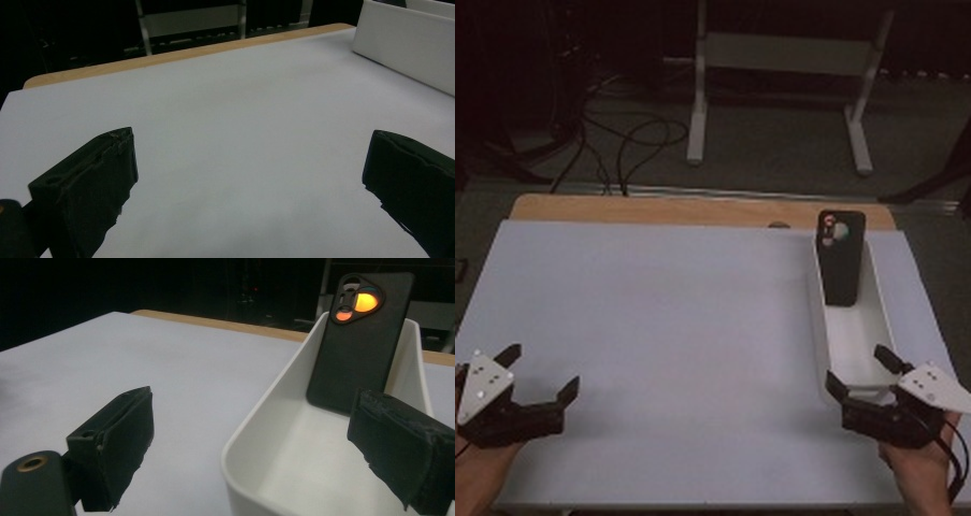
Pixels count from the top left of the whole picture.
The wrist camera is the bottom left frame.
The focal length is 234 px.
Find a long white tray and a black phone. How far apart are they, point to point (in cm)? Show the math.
Long white tray: pixel (268, 414), depth ≈ 17.5 cm
Black phone: pixel (359, 343), depth ≈ 26.5 cm
Difference across the image ≈ 13.8 cm
Depth difference = 26.5 - 17.5 = 9.0 cm
Total distance = √(difference across the image² + depth difference²) = √(13.8² + 9.0²) = 16.5 cm
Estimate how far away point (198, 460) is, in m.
0.23
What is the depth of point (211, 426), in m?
0.27
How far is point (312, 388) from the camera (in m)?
0.28
